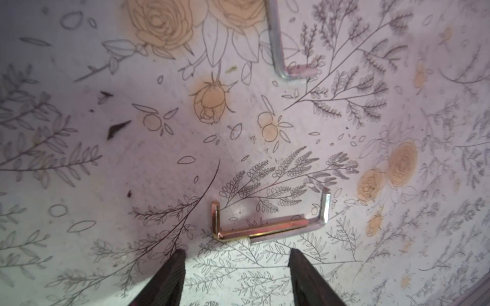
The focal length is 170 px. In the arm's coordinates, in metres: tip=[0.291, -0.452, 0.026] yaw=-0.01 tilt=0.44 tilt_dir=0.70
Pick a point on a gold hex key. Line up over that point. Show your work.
Gold hex key: pixel (254, 231)
Going straight down, the gripper lands at: (228, 243)
Error right in the picture: about 0.017 m
Error up in the picture: about 0.006 m
Picture right, in the arm's axes = (cos(yaw), sin(yaw)) = (cos(-0.01), sin(-0.01)) = (1.000, -0.010)
Picture up, in the arm's axes = (-sin(yaw), cos(yaw)) = (0.010, 1.000)
Move = error right * picture right + error up * picture up = 0.017 * (1.000, -0.010) + 0.006 * (0.010, 1.000) = (0.017, 0.006) m
Goal = tip + move = (0.291, -0.452) + (0.017, 0.006) = (0.308, -0.446) m
Length of the move = sqrt(0.017^2 + 0.006^2) = 0.018 m
Lined up to begin with (within 0.02 m)? 0.018 < 0.02, so yes
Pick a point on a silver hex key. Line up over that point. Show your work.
Silver hex key: pixel (316, 224)
Going straight down, the gripper lands at: (228, 243)
Error right in the picture: about 0.068 m
Error up in the picture: about 0.001 m
Picture right, in the arm's axes = (cos(yaw), sin(yaw)) = (cos(-0.01), sin(-0.01)) = (1.000, -0.010)
Picture up, in the arm's axes = (-sin(yaw), cos(yaw)) = (0.010, 1.000)
Move = error right * picture right + error up * picture up = 0.068 * (1.000, -0.010) + 0.001 * (0.010, 1.000) = (0.068, 0.000) m
Goal = tip + move = (0.291, -0.452) + (0.068, 0.000) = (0.359, -0.452) m
Length of the move = sqrt(0.068^2 + 0.000^2) = 0.068 m
Lined up to begin with (within 0.02 m)? 0.068 >= 0.02, so no
